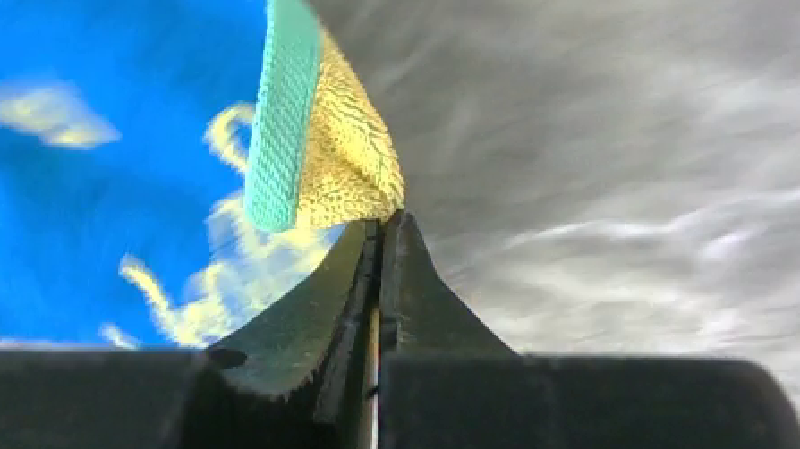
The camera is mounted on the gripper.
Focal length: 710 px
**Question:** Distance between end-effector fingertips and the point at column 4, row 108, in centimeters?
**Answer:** 16.9

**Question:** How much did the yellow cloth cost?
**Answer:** The photo doesn't show what the cloth cost, so I can't tell.

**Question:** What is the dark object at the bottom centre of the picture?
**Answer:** A robot gripper's fingers

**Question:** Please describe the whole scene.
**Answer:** A dark gripper is pinching a yellow, fuzzy cloth with a teal edge. Behind it, on the left, is a blurry bright blue surface with pale yellow markings. The right side shows a wrinkled, shiny grey surface.

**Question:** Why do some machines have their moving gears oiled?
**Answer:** Oil reduces friction between the gears, so they run more smoothly and wear out more slowly.

